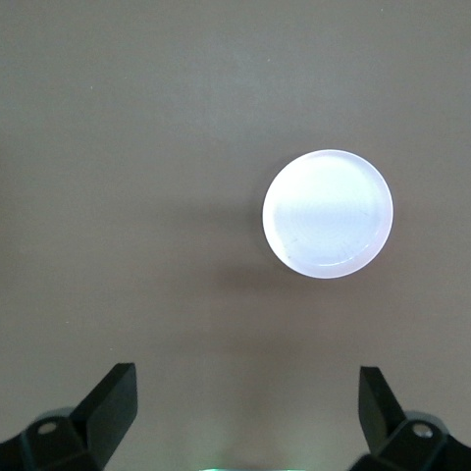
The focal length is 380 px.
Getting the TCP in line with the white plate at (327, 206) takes eighty-nine millimetres to the right and fifty-nine millimetres up.
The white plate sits five hundred fifty-two millimetres from the camera.
